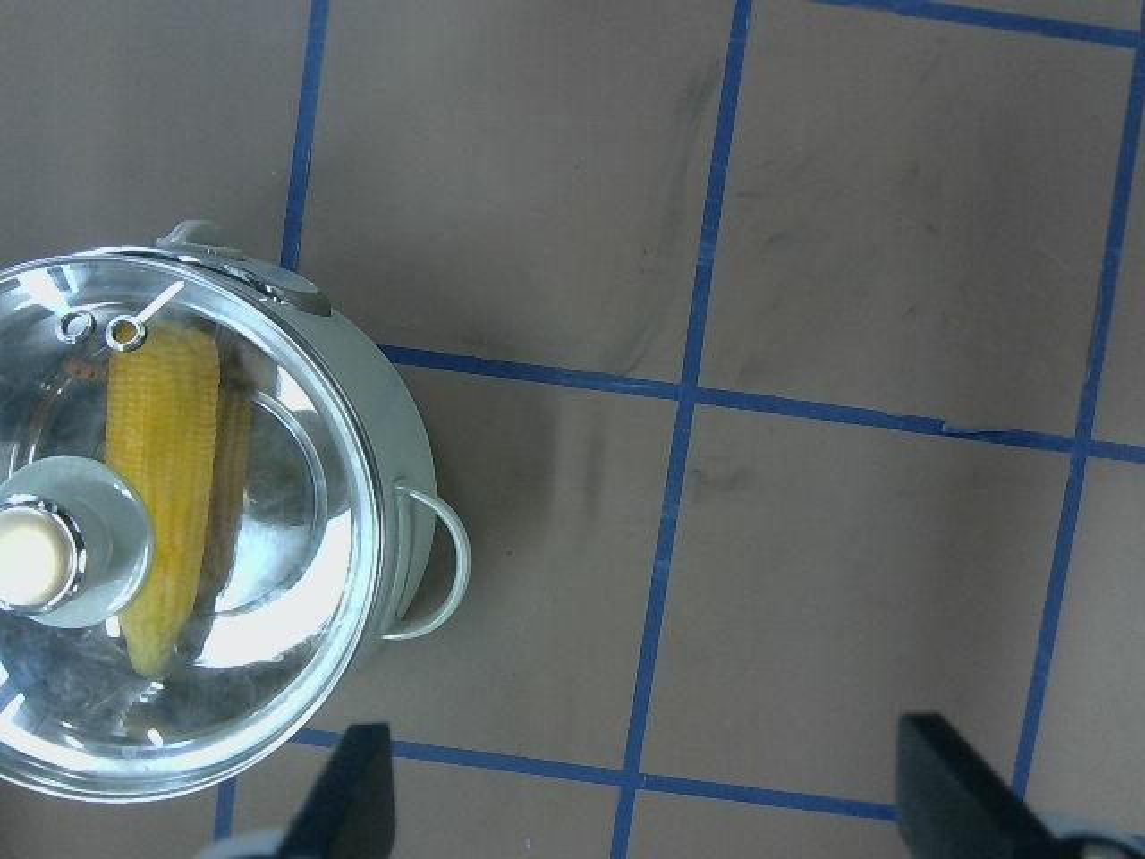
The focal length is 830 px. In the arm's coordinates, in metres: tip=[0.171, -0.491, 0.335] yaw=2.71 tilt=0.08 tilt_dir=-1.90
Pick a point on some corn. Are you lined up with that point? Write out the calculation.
Corn: at (161, 383)
Where the gripper would land: (604, 520)
Error right in the image ≈ -0.211 m
Error up in the image ≈ 0.081 m
Image right, in the arm's axes = (cos(yaw), sin(yaw)) = (cos(2.71), sin(2.71)) = (-0.908, 0.418)
Image up, in the arm's axes = (-sin(yaw), cos(yaw)) = (-0.418, -0.908)
Move = error right × image right + error up × image up = -0.211 × (-0.908, 0.418) + 0.081 × (-0.418, -0.908) = (0.158, -0.162) m
New position = tip + move = (0.171, -0.491) + (0.158, -0.162) = (0.329, -0.653) m
Length of the move = √(0.158² + (-0.162)²) = 0.226 m
Lined up (within 0.02 m)? 0.226 ≥ 0.02, so no
